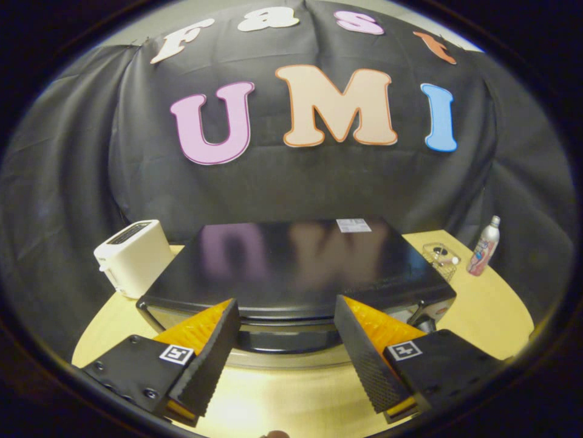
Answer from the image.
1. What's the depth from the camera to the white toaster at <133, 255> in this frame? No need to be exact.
about 35 cm
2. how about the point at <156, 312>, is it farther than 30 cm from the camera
no
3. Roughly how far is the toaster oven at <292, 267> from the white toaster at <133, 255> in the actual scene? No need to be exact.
about 40 cm
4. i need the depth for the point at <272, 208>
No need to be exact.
about 62 cm
